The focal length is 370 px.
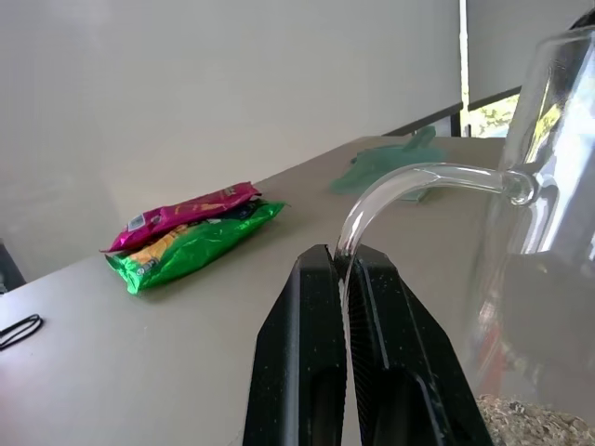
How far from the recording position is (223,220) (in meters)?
0.439

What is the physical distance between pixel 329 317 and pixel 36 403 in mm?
288

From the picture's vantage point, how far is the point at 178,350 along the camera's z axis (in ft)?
0.915

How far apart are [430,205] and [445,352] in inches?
14.90

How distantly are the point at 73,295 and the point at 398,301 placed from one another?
1.406 ft

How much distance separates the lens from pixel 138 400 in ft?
0.785

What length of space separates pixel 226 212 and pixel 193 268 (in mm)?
91

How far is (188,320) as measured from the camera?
31.5 cm

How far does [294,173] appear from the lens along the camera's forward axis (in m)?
0.664

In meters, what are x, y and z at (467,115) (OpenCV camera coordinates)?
(0.611, -0.389, 1.316)

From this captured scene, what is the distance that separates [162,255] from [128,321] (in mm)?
79

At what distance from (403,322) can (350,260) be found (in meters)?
0.022

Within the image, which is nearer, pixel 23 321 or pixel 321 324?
pixel 321 324

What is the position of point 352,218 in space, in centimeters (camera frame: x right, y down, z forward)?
(1.3, -0.1, 8.9)

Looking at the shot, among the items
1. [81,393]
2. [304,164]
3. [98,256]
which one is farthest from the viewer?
[304,164]

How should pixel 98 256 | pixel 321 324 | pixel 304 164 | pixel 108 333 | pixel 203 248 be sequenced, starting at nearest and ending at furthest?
pixel 321 324 < pixel 108 333 < pixel 203 248 < pixel 98 256 < pixel 304 164

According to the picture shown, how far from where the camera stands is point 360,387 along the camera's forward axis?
6.9 cm

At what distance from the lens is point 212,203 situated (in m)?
0.502

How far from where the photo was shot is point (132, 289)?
369mm

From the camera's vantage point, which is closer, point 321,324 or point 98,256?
point 321,324

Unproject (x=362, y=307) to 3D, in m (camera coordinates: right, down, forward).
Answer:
(0.012, 0.016, 0.071)

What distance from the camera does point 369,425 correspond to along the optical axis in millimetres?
66
